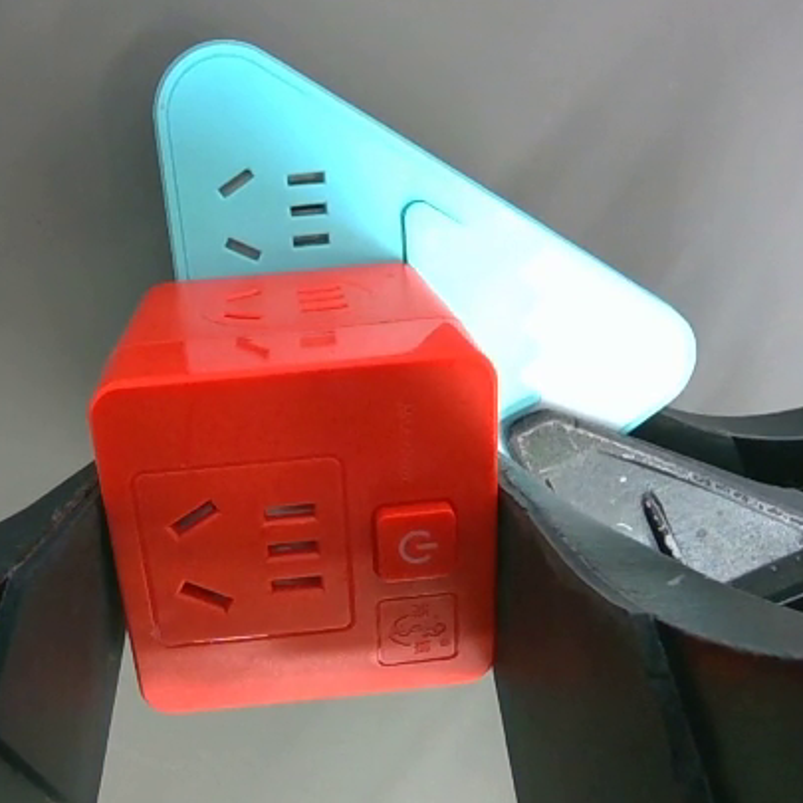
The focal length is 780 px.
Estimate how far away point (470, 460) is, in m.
0.11
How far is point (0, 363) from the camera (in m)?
0.17
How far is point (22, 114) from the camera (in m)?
0.17
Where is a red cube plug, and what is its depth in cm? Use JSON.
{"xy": [294, 425], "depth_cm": 10.8}
